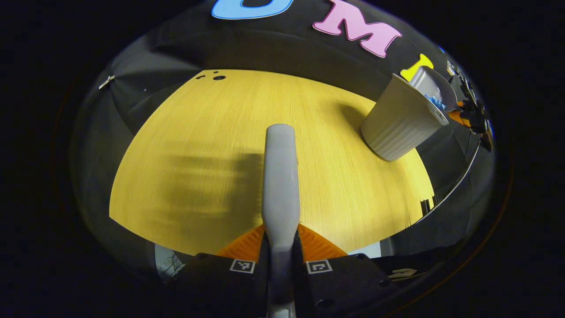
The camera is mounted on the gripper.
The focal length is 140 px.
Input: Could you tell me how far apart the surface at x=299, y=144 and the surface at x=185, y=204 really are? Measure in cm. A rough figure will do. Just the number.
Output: 27
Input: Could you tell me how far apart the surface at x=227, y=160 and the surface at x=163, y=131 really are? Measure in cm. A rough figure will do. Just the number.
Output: 20
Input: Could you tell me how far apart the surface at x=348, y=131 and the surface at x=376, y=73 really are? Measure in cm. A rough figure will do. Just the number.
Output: 46
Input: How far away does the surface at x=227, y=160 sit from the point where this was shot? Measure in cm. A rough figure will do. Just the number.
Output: 25
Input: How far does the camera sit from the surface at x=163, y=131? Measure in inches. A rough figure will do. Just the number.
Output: 10
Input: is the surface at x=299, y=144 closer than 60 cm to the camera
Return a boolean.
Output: true
